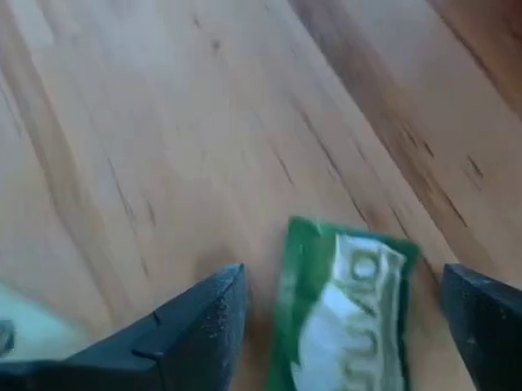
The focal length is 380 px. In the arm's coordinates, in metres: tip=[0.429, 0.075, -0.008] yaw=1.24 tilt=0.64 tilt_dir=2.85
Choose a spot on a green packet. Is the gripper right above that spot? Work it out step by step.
Green packet: at (339, 369)
Where the gripper would land: (349, 278)
Gap right in the image ≈ -0.004 m
Gap up in the image ≈ -0.023 m
Image right, in the arm's axes = (cos(yaw), sin(yaw)) = (cos(1.24), sin(1.24)) = (0.325, 0.946)
Image up, in the arm's axes = (-sin(yaw), cos(yaw)) = (-0.946, 0.325)
Move = gap right × image right + gap up × image up = -0.004 × (0.325, 0.946) + (-0.023) × (-0.946, 0.325) = (0.020, -0.011) m
Target = tip + move = (0.429, 0.075) + (0.020, -0.011) = (0.449, 0.064) m
Length of the move = √(0.020² + (-0.011)²) = 0.023 m
Lined up (within 0.02 m)? 0.023 ≥ 0.02, so no
